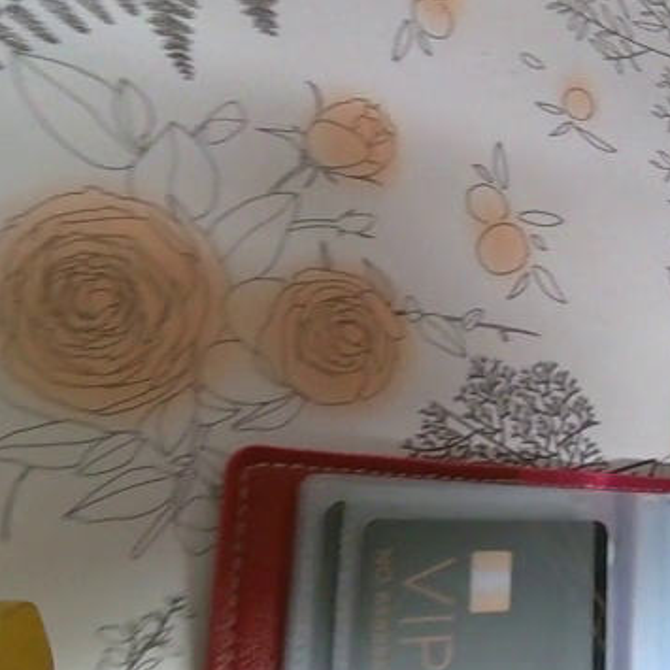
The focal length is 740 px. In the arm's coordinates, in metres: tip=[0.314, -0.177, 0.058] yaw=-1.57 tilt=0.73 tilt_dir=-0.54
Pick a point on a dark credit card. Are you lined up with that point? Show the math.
Dark credit card: pixel (476, 636)
Going straight down, the gripper lands at: (310, 587)
Gap right in the image ~ 0.034 m
Gap up in the image ~ -0.012 m
Image right, in the arm's axes = (cos(yaw), sin(yaw)) = (cos(-1.57), sin(-1.57)) = (0.001, -1.000)
Image up, in the arm's axes = (-sin(yaw), cos(yaw)) = (1.000, 0.001)
Move = gap right * image right + gap up * image up = 0.034 * (0.001, -1.000) + (-0.012) * (1.000, 0.001) = (-0.012, -0.034) m
New position = tip + move = (0.314, -0.177) + (-0.012, -0.034) = (0.302, -0.211) m
Length of the move = sqrt((-0.012)**2 + (-0.034)**2) = 0.036 m
Lined up (within 0.02 m)? 0.036 >= 0.02, so no
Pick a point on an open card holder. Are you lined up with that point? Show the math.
Open card holder: pixel (240, 663)
Going straight down, the gripper lands at: (310, 587)
Gap right in the image ~ -0.012 m
Gap up in the image ~ -0.012 m
Image right, in the arm's axes = (cos(yaw), sin(yaw)) = (cos(-1.57), sin(-1.57)) = (0.001, -1.000)
Image up, in the arm's axes = (-sin(yaw), cos(yaw)) = (1.000, 0.001)
Move = gap right * image right + gap up * image up = -0.012 * (0.001, -1.000) + (-0.012) * (1.000, 0.001) = (-0.012, 0.012) m
New position = tip + move = (0.314, -0.177) + (-0.012, 0.012) = (0.302, -0.165) m
Length of the move = sqrt((-0.012)**2 + 0.012**2) = 0.017 m
Lined up (within 0.02 m)? 0.017 < 0.02, so yes
